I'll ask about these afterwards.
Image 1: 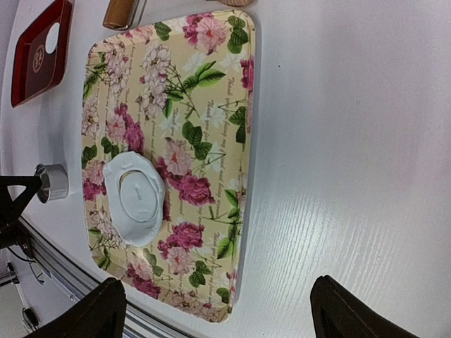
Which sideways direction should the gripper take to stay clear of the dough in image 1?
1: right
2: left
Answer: 1
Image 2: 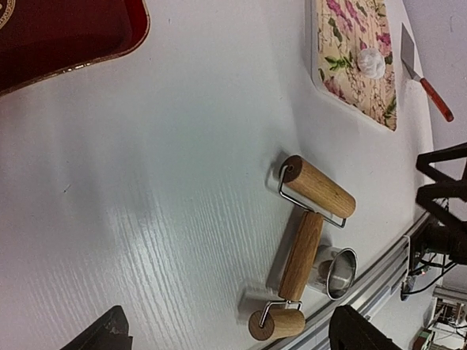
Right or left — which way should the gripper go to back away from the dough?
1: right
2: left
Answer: 2
